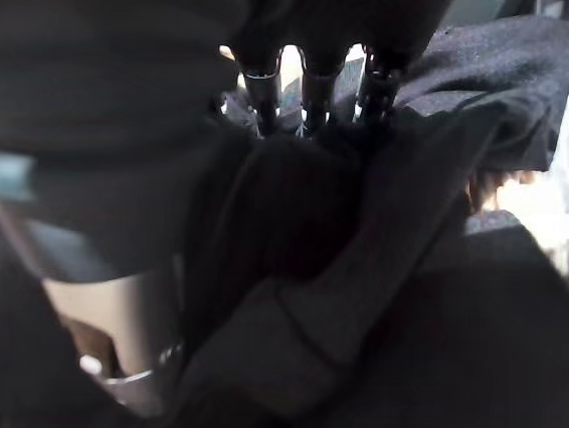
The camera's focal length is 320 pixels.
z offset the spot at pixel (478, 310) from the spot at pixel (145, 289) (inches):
1.0
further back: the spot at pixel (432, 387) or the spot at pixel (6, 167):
spot at pixel (432, 387)
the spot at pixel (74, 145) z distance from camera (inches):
2.0
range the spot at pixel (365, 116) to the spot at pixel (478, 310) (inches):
3.0
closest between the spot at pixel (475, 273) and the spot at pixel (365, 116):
spot at pixel (475, 273)
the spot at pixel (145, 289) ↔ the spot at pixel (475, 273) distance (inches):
3.7
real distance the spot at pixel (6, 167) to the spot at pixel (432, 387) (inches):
4.2
